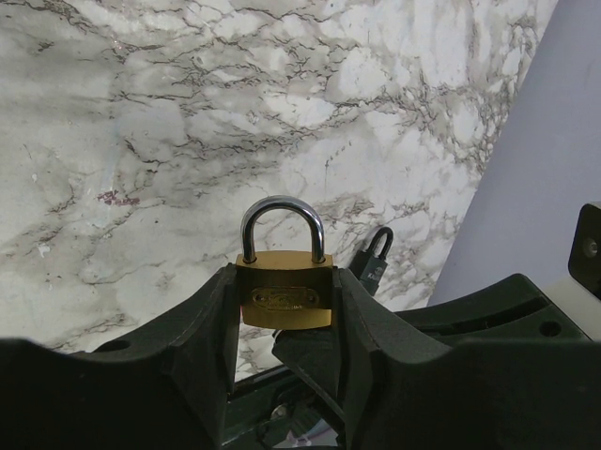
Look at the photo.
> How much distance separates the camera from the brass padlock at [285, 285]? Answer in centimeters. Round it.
About 13 cm from the camera.
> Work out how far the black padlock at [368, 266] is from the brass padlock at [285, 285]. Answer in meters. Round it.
My estimate is 0.32 m.
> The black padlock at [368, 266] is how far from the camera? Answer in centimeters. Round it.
Approximately 45 cm.
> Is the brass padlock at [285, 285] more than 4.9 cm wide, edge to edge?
No
